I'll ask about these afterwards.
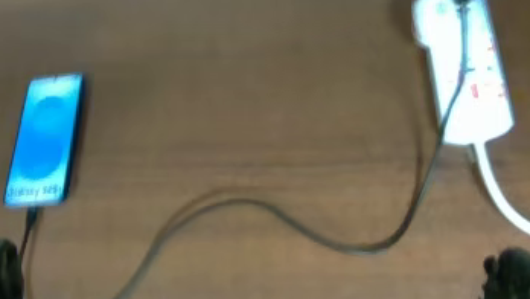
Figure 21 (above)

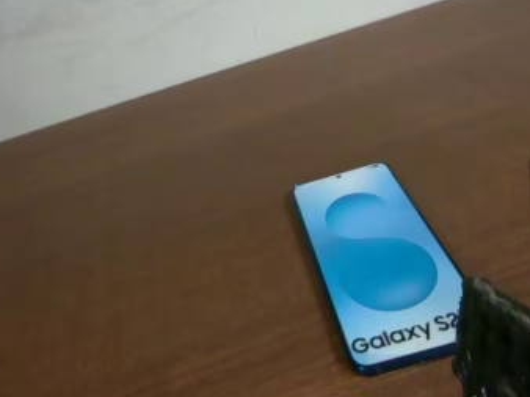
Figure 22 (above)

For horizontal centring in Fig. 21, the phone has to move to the right.
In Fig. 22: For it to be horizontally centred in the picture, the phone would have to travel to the left.
